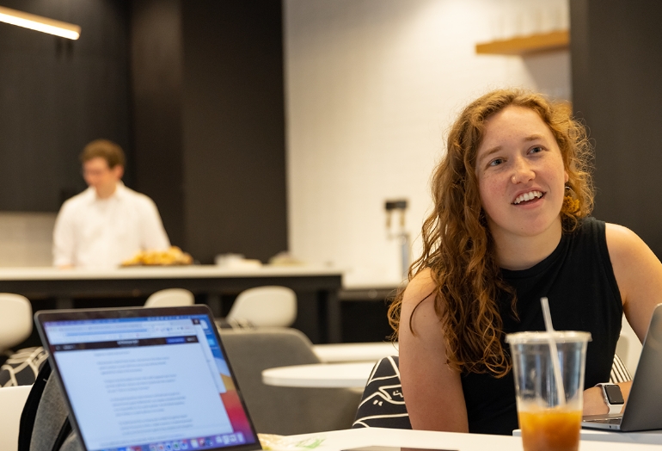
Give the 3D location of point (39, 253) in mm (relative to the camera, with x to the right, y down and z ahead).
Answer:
(-2144, 205, 8773)

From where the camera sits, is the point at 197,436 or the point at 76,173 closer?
the point at 197,436

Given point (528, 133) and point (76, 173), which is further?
point (76, 173)

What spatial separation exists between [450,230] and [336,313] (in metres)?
5.62

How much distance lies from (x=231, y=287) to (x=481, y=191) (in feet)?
16.8

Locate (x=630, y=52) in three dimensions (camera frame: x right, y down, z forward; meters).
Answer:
(1.65, -0.95, 6.65)

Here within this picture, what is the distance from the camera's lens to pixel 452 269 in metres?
1.91

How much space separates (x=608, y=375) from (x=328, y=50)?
289 inches

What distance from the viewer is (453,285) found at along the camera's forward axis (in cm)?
189

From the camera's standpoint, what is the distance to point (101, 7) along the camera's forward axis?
889cm

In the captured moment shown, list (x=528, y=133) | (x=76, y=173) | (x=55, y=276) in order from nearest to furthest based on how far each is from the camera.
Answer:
(x=528, y=133)
(x=55, y=276)
(x=76, y=173)

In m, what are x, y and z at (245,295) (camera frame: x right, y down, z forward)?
(-0.47, 0.38, 6.50)

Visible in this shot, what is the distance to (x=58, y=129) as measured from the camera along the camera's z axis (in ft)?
28.2

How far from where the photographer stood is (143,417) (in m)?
1.34

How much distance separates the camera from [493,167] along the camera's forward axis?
1.99 meters

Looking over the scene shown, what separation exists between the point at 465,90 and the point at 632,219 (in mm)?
1885

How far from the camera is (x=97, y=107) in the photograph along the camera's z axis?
28.9 feet

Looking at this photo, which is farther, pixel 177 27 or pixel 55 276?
pixel 177 27

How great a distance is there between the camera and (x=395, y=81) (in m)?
8.60

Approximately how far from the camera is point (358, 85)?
29.1 ft

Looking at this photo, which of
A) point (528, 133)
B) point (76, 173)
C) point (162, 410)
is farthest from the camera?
point (76, 173)

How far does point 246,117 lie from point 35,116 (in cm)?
156

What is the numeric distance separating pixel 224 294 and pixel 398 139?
203cm
